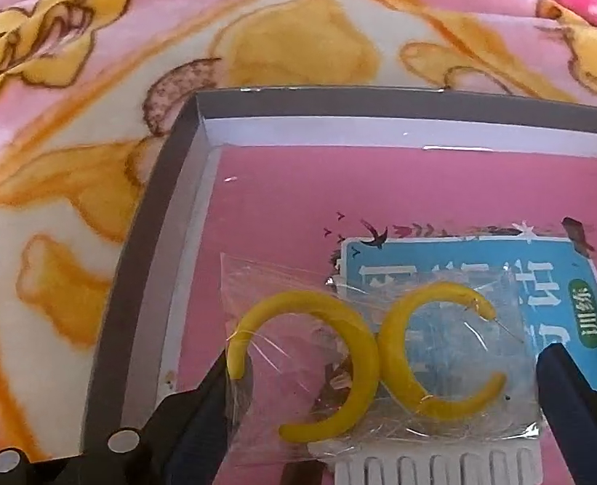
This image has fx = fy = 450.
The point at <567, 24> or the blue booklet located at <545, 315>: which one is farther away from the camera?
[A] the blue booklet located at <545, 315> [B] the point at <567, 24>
[B] the point at <567, 24>

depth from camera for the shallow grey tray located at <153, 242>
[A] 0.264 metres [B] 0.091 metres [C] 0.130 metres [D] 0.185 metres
[D] 0.185 metres

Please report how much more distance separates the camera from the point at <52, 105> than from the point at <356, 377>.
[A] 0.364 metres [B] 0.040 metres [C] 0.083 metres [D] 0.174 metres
[D] 0.174 metres

